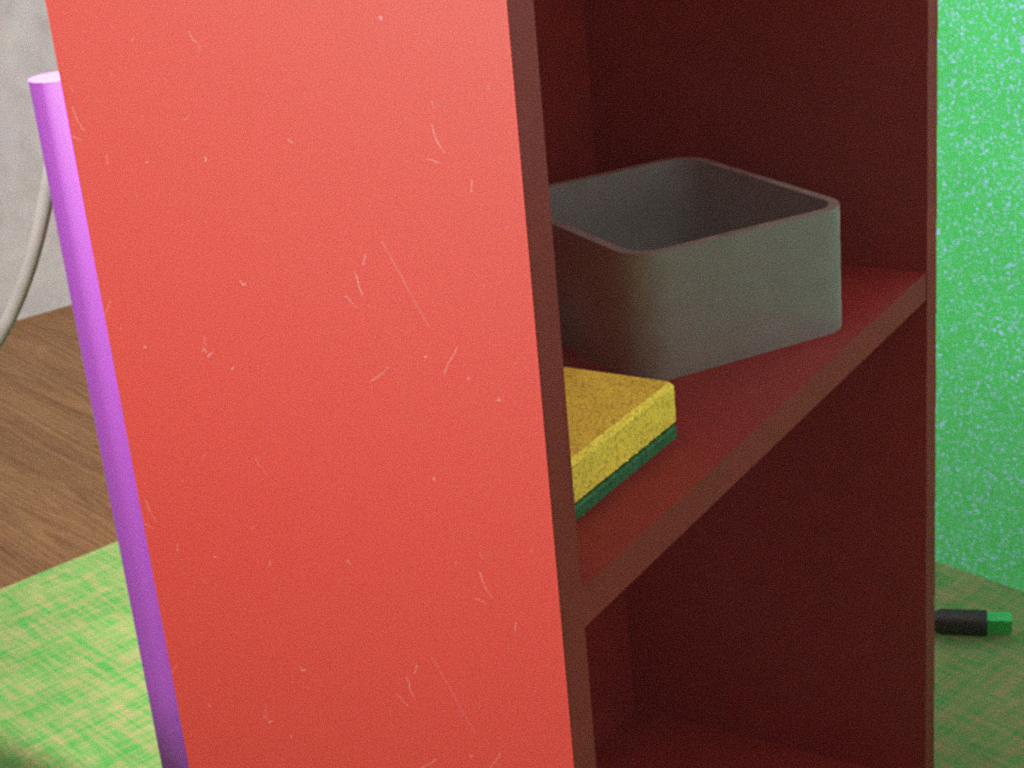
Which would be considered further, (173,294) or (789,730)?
(789,730)

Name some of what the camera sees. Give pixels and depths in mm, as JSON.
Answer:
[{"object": "plug", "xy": [972, 622], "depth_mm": 1090}]

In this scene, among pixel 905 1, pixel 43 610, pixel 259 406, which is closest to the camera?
pixel 259 406

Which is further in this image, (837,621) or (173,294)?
(837,621)

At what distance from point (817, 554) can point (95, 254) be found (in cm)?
47.2

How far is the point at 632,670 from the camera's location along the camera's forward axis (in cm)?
101.7

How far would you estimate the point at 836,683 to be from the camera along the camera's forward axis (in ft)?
3.08

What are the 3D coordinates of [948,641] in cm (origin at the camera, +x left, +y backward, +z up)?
(-28.7, -109.5, -17.0)

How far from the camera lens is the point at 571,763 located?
0.56 m

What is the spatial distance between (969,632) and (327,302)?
682 mm

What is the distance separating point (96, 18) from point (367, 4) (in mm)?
113

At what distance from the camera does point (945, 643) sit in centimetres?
109.3

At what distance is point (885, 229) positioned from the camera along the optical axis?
0.83 m

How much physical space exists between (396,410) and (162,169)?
116 mm

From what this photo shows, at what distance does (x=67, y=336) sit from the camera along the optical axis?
4.13 m

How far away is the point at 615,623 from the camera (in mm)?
991

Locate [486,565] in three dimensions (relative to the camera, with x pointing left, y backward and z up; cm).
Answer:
(0.8, -55.0, -6.0)

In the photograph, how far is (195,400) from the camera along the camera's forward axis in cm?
59.6
